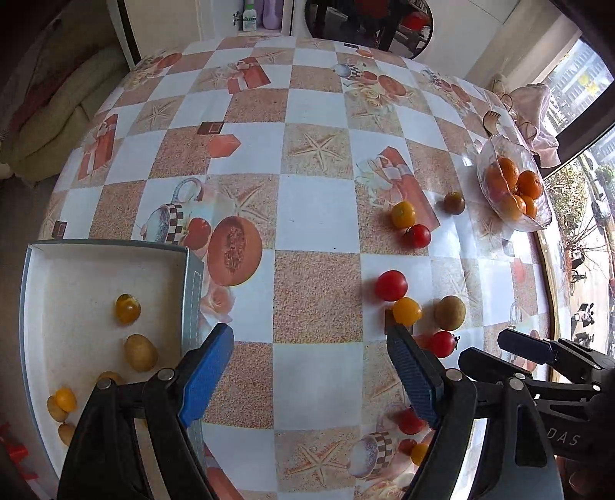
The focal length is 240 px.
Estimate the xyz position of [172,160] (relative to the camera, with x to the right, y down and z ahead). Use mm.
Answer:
(-130, -96, 183)

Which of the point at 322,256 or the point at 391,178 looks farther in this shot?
the point at 391,178

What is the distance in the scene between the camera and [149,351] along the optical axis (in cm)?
12.4

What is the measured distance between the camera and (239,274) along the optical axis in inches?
6.49

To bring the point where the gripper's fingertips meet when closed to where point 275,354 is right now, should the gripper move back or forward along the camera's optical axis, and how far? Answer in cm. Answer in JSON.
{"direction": "forward", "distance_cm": 2.3}

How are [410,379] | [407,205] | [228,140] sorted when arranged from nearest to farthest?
1. [410,379]
2. [407,205]
3. [228,140]

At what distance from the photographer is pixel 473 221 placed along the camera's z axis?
0.204m

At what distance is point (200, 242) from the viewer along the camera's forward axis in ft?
0.550

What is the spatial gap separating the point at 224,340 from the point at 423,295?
152 mm

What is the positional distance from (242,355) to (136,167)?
206 mm

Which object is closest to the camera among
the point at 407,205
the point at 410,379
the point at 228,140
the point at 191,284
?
the point at 410,379

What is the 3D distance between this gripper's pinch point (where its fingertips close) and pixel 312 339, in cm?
3.4

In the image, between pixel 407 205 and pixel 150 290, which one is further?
pixel 407 205

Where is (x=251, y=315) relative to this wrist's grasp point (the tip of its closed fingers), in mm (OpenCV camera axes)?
(-40, 2, 28)

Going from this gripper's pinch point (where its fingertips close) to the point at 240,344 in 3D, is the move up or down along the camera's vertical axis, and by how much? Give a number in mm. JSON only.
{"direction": "down", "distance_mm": 22}

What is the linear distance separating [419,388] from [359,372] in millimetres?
89

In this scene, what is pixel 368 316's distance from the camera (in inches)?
6.62

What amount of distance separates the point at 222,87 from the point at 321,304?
0.272 metres

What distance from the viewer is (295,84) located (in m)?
0.227

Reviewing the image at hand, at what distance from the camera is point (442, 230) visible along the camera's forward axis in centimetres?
19.5

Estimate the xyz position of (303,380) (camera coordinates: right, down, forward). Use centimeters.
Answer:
(-0.4, 8.2, 15.1)

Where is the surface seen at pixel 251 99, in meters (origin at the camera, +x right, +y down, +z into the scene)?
(-0.064, -0.182, 0.213)

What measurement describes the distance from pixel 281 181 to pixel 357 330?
5.18 inches

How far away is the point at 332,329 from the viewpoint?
163mm

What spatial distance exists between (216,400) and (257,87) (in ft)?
1.033

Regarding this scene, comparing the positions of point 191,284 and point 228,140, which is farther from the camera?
point 228,140

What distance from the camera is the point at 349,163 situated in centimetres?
20.1
